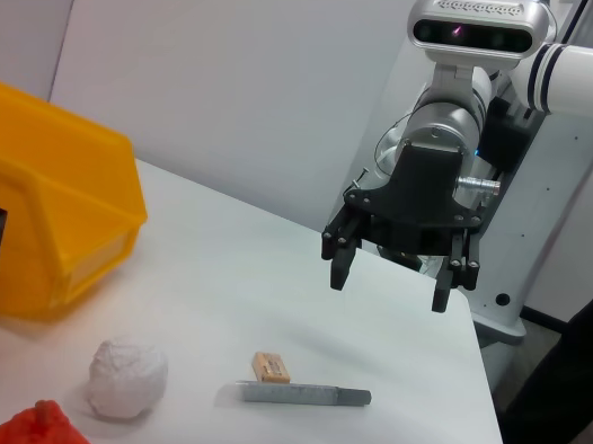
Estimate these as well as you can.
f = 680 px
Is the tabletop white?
Yes, the tabletop is white.

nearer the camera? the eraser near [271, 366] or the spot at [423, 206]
spot at [423, 206]

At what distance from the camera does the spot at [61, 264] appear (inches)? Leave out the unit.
17.9

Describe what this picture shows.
A robot arm with a black two-fingered gripper and a camera hangs over a white table holding a yellow bin, a crumpled white ball, a small tan block, a gray bar-shaped object and something red.

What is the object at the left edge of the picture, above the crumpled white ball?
It is a yellow plastic bin.

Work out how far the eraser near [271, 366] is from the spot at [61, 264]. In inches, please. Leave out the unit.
7.0

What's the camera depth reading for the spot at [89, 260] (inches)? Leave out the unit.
19.6

